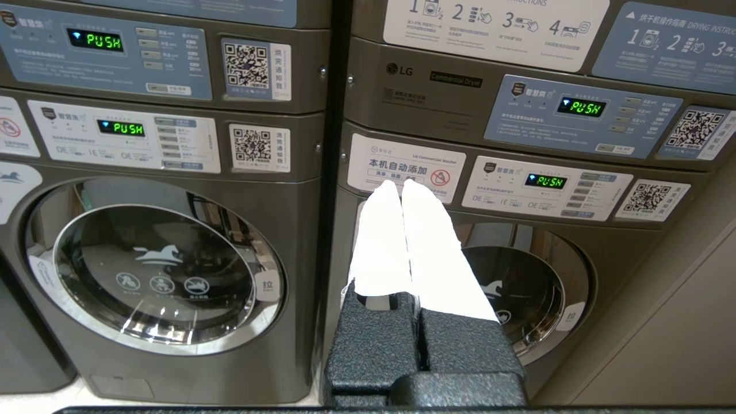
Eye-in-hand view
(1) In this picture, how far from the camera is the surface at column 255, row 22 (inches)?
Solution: It's 20.5 in away.
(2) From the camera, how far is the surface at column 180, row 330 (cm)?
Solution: The surface at column 180, row 330 sits about 92.9 cm away.
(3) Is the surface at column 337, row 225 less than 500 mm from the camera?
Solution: nope
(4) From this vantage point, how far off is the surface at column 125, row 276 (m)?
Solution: It's roughly 0.826 m from the lens.
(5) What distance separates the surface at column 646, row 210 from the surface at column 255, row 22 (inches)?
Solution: Approximately 29.6 in.
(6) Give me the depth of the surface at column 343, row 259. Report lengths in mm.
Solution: Close to 790 mm.
